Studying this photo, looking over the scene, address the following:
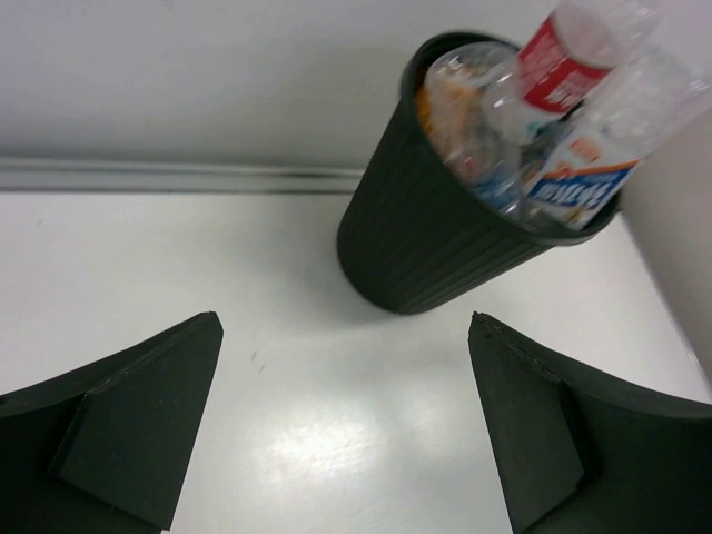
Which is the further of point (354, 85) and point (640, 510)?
point (354, 85)

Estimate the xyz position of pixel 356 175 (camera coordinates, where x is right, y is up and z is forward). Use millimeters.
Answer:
(-6, 142, 672)

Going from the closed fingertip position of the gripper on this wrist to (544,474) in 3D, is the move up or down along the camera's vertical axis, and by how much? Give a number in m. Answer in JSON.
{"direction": "down", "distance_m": 0.023}

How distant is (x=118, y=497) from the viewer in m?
0.089

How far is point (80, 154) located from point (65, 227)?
12.0 cm

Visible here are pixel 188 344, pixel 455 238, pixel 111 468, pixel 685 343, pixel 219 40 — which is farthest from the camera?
pixel 685 343

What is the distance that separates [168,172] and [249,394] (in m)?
0.306

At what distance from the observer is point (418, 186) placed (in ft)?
1.227

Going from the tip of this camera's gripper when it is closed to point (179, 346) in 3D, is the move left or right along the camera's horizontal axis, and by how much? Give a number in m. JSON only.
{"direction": "left", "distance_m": 0.042}

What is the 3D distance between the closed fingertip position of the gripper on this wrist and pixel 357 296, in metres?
0.425

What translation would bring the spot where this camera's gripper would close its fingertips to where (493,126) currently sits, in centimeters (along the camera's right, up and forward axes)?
(12.2, 14.1, 22.7)

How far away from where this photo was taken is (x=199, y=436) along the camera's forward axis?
0.439 m

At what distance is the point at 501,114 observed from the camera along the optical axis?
368 millimetres

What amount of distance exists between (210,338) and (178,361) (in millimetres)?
24

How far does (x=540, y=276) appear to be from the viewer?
28.08 inches

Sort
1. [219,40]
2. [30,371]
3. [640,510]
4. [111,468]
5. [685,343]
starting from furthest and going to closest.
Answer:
[685,343] > [219,40] > [30,371] > [111,468] > [640,510]

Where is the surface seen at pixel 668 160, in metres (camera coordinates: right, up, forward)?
(0.605, 0.210, 0.848)

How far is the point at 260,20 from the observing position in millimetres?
445

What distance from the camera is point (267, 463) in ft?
1.484

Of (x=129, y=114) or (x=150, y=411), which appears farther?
(x=129, y=114)

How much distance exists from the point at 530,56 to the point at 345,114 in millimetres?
297

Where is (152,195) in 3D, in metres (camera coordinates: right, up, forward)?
(-0.254, 0.089, 0.532)

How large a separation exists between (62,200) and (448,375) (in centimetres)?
51.1

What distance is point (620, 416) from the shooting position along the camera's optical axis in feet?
0.200

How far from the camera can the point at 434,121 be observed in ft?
1.202

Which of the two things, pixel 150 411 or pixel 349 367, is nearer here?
pixel 150 411
